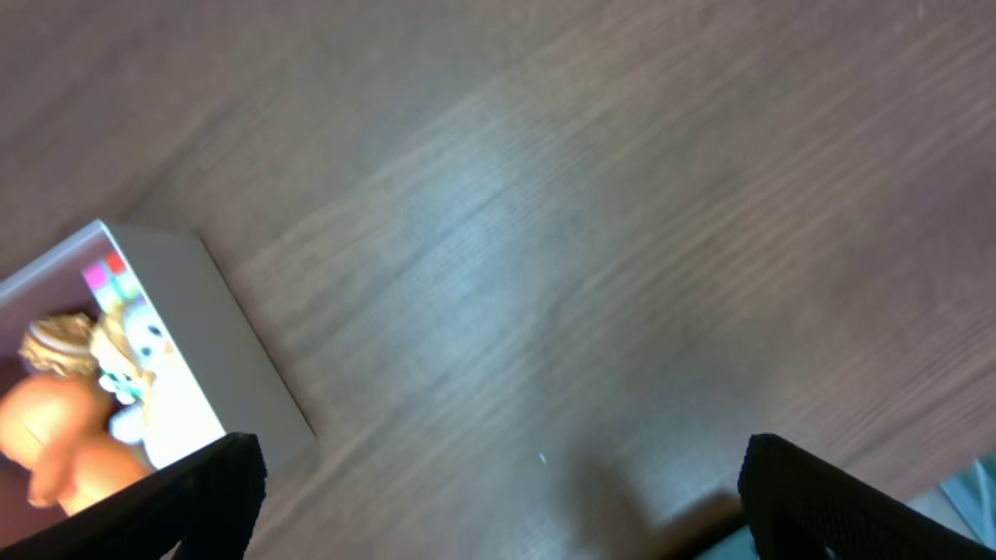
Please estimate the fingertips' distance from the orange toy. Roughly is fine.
39 centimetres
